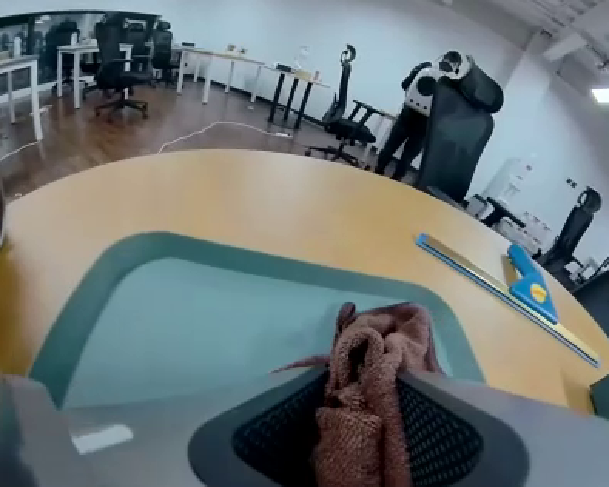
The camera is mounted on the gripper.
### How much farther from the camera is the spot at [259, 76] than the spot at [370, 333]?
373.5cm

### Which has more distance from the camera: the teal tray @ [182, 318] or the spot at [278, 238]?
the spot at [278, 238]

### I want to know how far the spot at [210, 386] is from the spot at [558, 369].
32.0cm

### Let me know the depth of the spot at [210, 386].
10.0cm

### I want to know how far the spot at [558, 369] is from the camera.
13.5cm

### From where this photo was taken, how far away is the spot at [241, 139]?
252.5cm

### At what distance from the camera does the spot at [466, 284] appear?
21.3cm

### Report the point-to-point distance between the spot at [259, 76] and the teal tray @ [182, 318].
486.9cm

